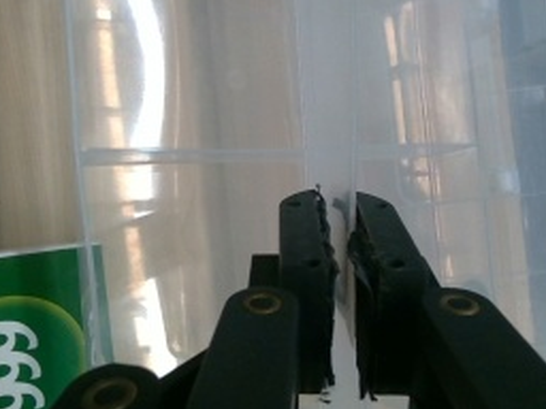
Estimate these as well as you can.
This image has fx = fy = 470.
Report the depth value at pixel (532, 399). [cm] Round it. about 5 centimeters
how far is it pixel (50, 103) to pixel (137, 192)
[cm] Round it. about 7 centimeters
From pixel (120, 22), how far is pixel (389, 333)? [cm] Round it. about 27 centimeters
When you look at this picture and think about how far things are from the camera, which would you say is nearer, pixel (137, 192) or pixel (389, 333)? pixel (389, 333)
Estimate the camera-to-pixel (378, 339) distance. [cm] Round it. about 8 centimeters
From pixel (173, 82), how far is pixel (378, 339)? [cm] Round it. about 25 centimeters
